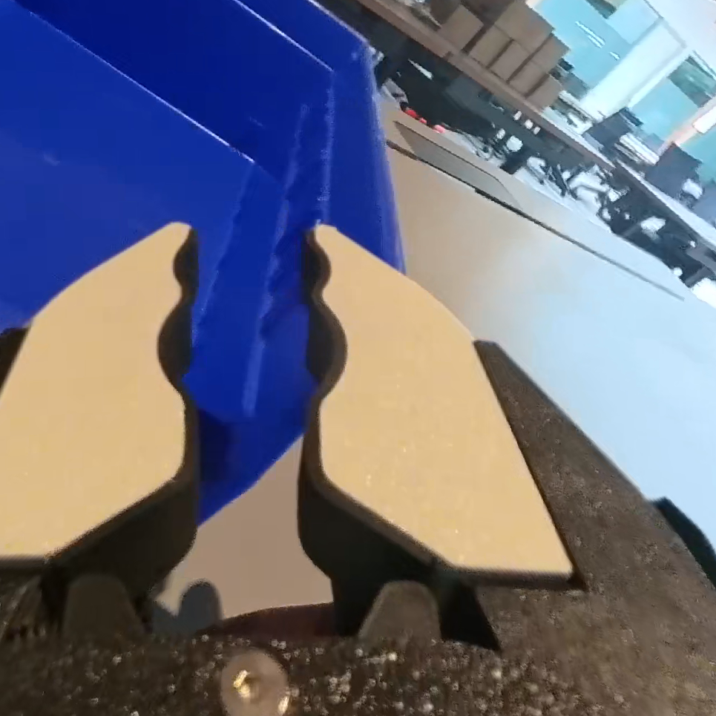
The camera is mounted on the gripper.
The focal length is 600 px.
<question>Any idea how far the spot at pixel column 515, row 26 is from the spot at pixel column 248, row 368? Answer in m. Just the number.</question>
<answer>2.733</answer>
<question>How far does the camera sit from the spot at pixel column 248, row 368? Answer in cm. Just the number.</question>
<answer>16.7</answer>
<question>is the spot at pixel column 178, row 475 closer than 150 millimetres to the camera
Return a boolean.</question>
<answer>True</answer>
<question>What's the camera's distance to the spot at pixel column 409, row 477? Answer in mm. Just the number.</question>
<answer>75</answer>
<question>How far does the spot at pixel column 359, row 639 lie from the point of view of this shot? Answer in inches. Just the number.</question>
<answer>2.2</answer>
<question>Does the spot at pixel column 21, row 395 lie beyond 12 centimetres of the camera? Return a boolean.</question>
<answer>False</answer>
